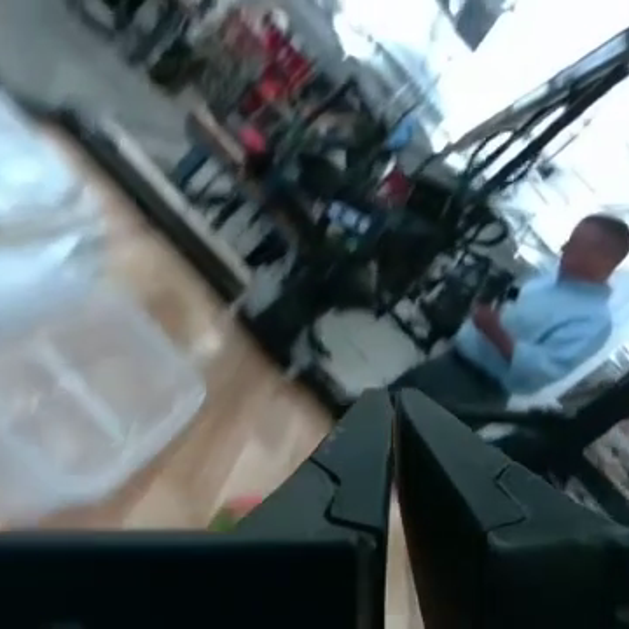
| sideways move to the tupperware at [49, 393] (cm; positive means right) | -20 |
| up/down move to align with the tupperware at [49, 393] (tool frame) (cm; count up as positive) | -11 |
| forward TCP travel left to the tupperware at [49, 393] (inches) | 9 |
